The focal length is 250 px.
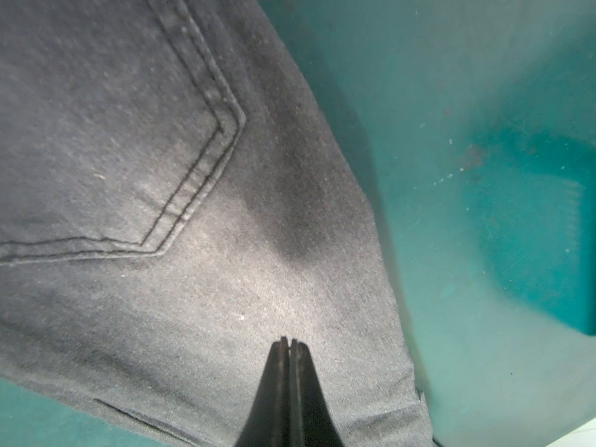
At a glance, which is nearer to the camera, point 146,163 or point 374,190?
point 146,163

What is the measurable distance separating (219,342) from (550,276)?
0.275m

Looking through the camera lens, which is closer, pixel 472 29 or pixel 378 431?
pixel 472 29

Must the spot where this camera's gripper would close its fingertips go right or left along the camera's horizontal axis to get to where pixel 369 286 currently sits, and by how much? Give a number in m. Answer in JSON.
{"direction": "right", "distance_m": 0.048}

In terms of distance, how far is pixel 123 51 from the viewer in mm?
81

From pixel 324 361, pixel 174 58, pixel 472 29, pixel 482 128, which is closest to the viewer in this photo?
pixel 174 58

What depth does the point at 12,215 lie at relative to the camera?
0.309 ft

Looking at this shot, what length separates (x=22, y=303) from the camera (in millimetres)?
112

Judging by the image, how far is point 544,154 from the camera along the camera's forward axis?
0.157m

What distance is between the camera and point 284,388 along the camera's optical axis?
0.076 metres

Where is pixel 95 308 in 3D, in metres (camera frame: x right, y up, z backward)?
(-0.101, -0.040, -0.123)

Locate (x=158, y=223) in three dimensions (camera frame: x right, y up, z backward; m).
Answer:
(-0.060, 0.000, -0.107)

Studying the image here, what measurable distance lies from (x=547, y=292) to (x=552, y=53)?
0.650ft

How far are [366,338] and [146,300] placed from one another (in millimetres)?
144

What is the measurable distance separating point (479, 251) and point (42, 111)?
0.811 feet

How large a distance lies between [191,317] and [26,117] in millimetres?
103

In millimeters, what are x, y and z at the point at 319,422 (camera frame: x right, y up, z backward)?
(5, -46, -63)

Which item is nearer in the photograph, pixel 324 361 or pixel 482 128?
pixel 482 128

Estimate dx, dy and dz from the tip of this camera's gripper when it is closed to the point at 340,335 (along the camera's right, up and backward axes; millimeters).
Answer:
(31, -23, -77)

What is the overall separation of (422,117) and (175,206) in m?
0.127

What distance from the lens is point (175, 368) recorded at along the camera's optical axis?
0.499 feet

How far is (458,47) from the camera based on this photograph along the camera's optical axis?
117 millimetres

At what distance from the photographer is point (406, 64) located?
11.6 cm

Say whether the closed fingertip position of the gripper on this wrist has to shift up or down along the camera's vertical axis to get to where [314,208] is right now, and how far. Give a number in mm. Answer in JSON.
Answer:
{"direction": "up", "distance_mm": 56}

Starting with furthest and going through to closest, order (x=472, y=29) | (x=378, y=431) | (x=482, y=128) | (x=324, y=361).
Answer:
1. (x=378, y=431)
2. (x=324, y=361)
3. (x=482, y=128)
4. (x=472, y=29)

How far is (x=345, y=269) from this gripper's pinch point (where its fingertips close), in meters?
0.070

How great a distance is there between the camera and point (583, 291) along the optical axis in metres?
0.246
